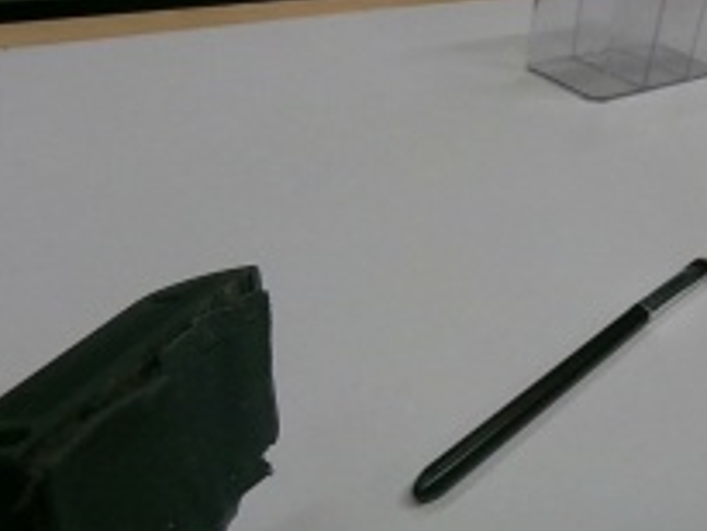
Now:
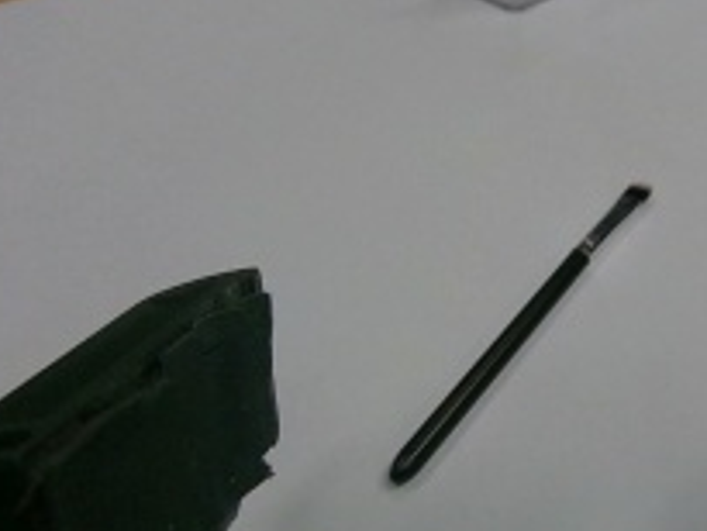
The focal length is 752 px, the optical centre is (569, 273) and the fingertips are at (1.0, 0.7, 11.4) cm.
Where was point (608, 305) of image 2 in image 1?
[664, 360]
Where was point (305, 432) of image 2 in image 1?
[328, 441]
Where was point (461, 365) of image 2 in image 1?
[501, 397]
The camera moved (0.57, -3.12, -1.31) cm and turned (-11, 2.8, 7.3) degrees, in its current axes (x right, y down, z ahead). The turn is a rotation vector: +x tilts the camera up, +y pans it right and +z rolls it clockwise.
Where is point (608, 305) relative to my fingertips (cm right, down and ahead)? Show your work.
Same point in image 1: (664, 360)
Lens distortion: small
Corrected for the turn = (664, 360) rotated by (11, -2.8, -7.3) degrees = (628, 205)
Disparity in y = 205 - 305 = -100 px
Pixels from centre = 205 - 273 = -68 px
Depth = (focal length × move down - pixels from centre × move ahead) / disparity = (752 × (-3.12) - (-68) × (-1.31)) / (-100) = (-2346.24 - 89.08) / (-100) = -2435.32 / (-100) = 24.4 cm
Right of the camera = (x - centre x) × depth / focal length = (608 - 569) × 24.4 / 752 = 1.3 cm
Down from the camera = (y - centre y) × depth / focal length = (305 - 273) × 24.4 / 752 = 1.0 cm
From the fingertips = (right, down, depth) - fingertips = (1.3, 1.0, 24.4) - (1.0, 0.7, 11.4) = (0.3, 0.3, 13.0) cm
Would the fingertips close on that exact spot? no
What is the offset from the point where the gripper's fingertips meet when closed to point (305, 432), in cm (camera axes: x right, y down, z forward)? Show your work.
Same point in image 1: (328, 441)
Lens distortion: small
Corrected for the turn = (328, 441) rotated by (11, -2.8, -7.3) degrees = (308, 327)
Disparity in y = 327 - 432 = -105 px
Pixels from centre = 327 - 273 = 54 px
Depth = (focal length × move down - pixels from centre × move ahead) / disparity = (752 × (-3.12) - 54 × (-1.31)) / (-105) = (-2346.24 - (-70.74)) / (-105) = -2275.5 / (-105) = 21.7 cm
Right of the camera = (x - centre x) × depth / focal length = (305 - 569) × 21.7 / 752 = -7.6 cm
Down from the camera = (y - centre y) × depth / focal length = (432 - 273) × 21.7 / 752 = 4.6 cm
From the fingertips = (right, down, depth) - fingertips = (-7.6, 4.6, 21.7) - (1.0, 0.7, 11.4) = (-8.6, 3.9, 10.3) cm
Would the fingertips close on that exact spot? no
